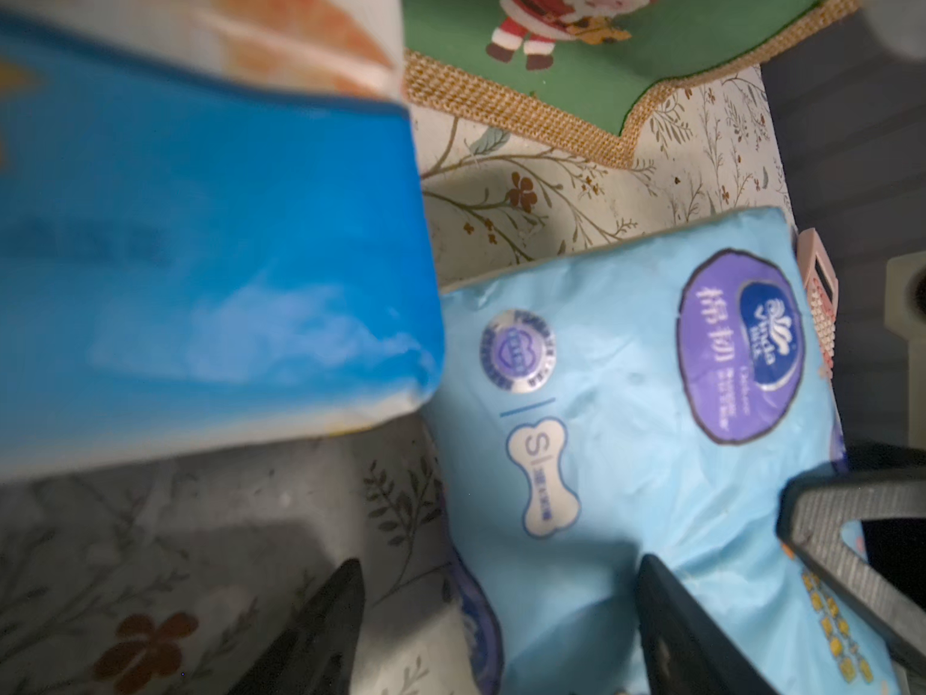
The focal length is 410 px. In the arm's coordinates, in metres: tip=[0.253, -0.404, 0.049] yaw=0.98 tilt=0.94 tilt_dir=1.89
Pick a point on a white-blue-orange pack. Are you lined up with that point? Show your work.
White-blue-orange pack: pixel (171, 257)
Where the gripper would land if lowered straight down: (498, 576)
Error right in the picture ≈ -0.068 m
Error up in the picture ≈ 0.044 m
Picture right, in the arm's axes = (cos(yaw), sin(yaw)) = (cos(0.98), sin(0.98)) = (0.557, 0.830)
Picture up, in the arm's axes = (-sin(yaw), cos(yaw)) = (-0.830, 0.557)
Move = error right · picture right + error up · picture up = -0.068 · (0.557, 0.830) + 0.044 · (-0.830, 0.557) = (-0.074, -0.032) m
Target = tip + move = (0.253, -0.404) + (-0.074, -0.032) = (0.179, -0.436) m
Length of the move = √((-0.074)² + (-0.032)²) = 0.081 m
Lined up (within 0.02 m)? 0.081 ≥ 0.02, so no
